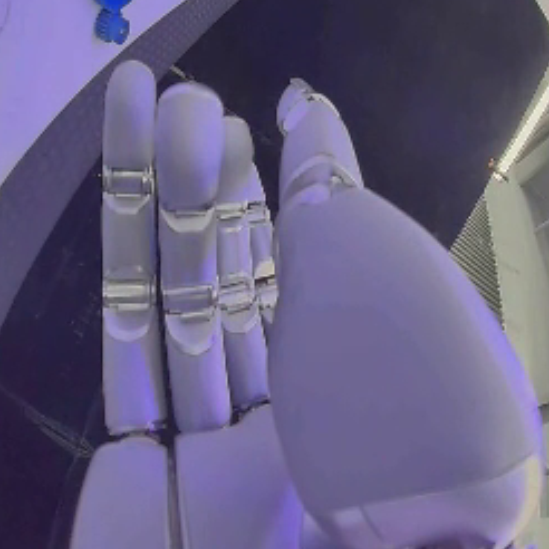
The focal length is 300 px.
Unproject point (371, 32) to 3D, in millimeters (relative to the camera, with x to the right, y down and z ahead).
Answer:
(284, -598, 771)

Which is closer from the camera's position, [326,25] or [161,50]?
[161,50]

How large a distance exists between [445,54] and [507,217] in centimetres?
171.3

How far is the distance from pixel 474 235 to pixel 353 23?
1.345m

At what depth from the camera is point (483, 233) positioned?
1.626 meters

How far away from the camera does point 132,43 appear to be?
236mm

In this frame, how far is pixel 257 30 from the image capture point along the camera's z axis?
31.59 inches

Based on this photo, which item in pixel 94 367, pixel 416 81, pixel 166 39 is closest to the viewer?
pixel 166 39

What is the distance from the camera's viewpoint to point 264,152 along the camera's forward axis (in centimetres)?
93.3

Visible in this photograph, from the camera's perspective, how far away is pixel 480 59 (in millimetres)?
739

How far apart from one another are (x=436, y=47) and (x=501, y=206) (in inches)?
66.44

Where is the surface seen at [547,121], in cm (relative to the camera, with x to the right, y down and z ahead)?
(251.6, -107.7, 187.4)

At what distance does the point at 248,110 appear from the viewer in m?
0.923

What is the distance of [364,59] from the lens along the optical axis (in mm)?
814

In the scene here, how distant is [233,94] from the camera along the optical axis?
911 millimetres

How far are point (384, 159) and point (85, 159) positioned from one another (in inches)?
36.55

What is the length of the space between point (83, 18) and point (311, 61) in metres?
0.834

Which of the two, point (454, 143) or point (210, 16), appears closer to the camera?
point (210, 16)

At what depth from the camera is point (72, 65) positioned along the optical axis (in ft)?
0.555

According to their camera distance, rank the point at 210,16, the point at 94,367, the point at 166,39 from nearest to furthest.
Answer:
the point at 166,39
the point at 210,16
the point at 94,367

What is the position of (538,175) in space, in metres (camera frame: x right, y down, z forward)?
(2.640, -0.729, 2.189)

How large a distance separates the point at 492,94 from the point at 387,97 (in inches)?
15.79
